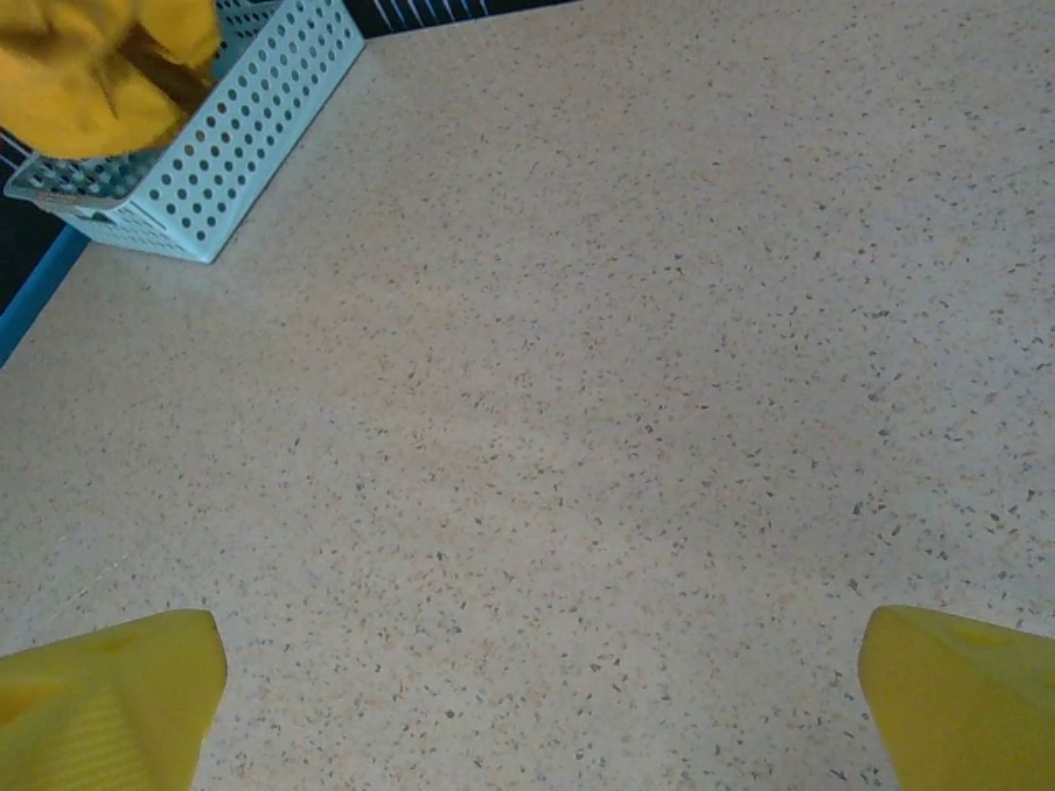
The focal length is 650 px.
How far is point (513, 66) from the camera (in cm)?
50.4
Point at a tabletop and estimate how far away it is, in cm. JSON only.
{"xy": [627, 414], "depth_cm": 32.6}
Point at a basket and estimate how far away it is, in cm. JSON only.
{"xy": [216, 157], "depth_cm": 50.9}
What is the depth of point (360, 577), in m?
0.34
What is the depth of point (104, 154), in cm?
51.9
